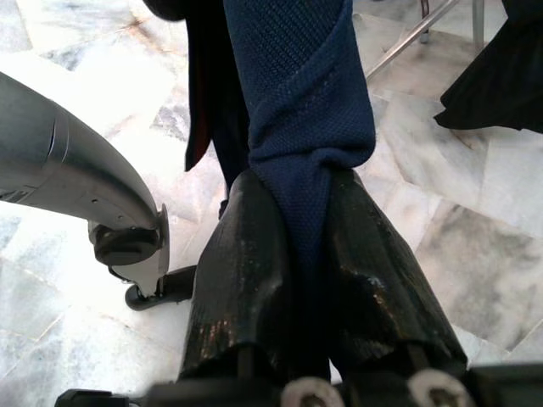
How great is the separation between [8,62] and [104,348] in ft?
2.835

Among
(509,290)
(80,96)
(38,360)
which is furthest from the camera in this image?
(80,96)

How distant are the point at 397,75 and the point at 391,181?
371mm

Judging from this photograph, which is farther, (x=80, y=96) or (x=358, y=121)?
(x=80, y=96)

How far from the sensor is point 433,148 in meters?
0.970

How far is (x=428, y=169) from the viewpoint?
94.5 centimetres

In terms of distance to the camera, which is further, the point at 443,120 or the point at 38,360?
the point at 443,120

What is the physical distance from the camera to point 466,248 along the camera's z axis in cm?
86.7

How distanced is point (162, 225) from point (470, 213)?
0.798 m

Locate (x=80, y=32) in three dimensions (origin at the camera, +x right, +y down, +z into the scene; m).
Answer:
(-0.594, -0.509, 1.048)

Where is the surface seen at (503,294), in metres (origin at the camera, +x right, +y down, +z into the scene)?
(0.559, 0.235, 0.829)

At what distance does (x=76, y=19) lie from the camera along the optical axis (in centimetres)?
106.8

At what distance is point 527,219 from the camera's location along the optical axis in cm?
90.8

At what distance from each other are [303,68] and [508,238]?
1023mm

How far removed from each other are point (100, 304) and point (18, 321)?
6.72 inches

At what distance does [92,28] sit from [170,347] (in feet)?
3.185

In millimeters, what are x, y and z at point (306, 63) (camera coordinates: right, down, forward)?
(7, -27, 68)

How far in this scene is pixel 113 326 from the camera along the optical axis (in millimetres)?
736

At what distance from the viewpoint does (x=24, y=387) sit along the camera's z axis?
0.684m

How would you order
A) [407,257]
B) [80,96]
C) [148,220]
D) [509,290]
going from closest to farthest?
[407,257]
[148,220]
[509,290]
[80,96]

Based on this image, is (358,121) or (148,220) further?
(148,220)

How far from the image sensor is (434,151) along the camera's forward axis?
967mm

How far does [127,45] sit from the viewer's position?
40.99 inches
